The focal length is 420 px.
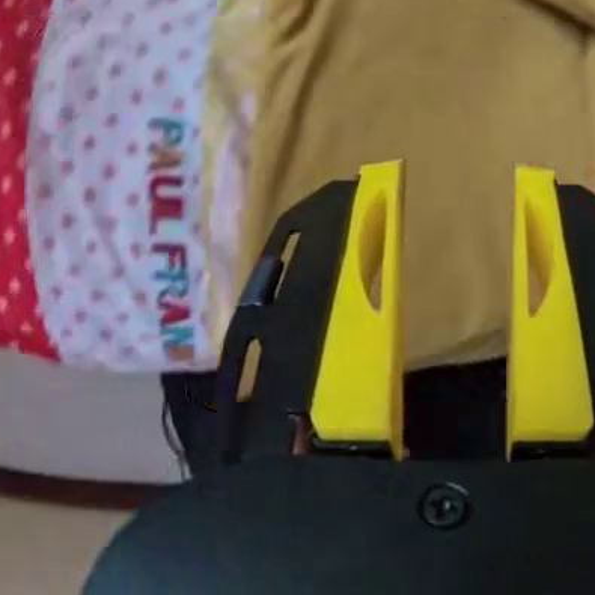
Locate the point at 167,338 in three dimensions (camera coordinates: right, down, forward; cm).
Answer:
(-8.0, 2.7, 27.1)

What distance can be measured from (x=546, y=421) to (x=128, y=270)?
231 mm

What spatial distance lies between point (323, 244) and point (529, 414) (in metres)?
0.056

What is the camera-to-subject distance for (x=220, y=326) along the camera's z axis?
10.80 inches

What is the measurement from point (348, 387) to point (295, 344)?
0.045 feet

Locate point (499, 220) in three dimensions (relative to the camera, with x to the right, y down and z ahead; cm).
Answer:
(15.0, -5.4, 29.2)

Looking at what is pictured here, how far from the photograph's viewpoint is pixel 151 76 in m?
0.219

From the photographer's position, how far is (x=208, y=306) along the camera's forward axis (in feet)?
0.876

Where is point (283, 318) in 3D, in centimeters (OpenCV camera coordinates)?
(-0.3, 0.4, 8.8)

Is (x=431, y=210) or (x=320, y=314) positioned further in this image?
(x=431, y=210)

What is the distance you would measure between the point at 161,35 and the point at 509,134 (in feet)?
0.845

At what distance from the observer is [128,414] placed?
2.857 feet

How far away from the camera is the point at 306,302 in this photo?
89 mm

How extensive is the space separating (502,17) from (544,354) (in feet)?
1.064

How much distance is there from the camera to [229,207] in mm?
252

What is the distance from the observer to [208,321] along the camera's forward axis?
0.890 feet

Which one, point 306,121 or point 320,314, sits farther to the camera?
point 306,121

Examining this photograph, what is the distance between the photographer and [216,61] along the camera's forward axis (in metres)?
0.224

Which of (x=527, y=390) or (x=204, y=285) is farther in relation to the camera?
(x=204, y=285)

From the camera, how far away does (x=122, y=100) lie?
0.220 m

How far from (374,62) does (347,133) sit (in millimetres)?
53
